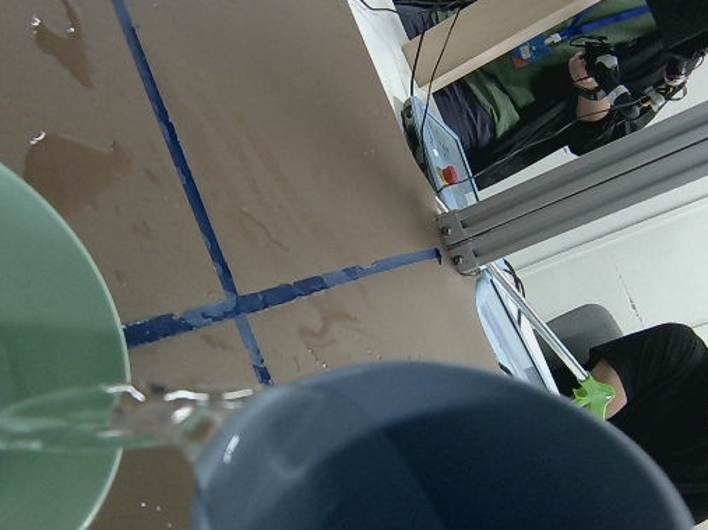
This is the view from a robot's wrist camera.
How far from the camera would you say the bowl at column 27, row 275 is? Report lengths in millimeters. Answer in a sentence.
The distance from the camera to the bowl at column 27, row 275 is 194 millimetres.

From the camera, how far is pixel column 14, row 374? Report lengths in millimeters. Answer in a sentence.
By my estimate, pixel column 14, row 374 is 191 millimetres from the camera.

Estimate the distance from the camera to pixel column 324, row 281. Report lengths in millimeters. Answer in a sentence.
The camera is separated from pixel column 324, row 281 by 414 millimetres.

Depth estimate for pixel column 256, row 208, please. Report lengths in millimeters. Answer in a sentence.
The estimated depth of pixel column 256, row 208 from the camera is 374 millimetres.

